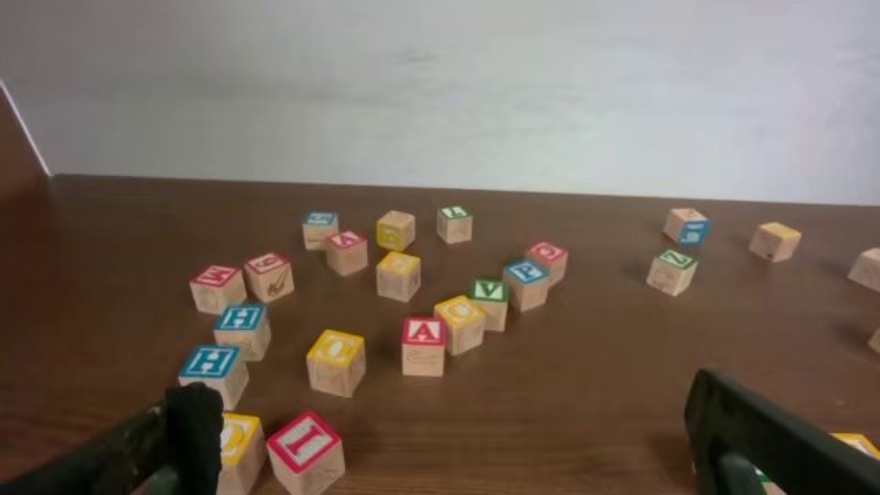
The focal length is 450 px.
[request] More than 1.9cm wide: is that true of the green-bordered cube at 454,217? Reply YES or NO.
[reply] YES
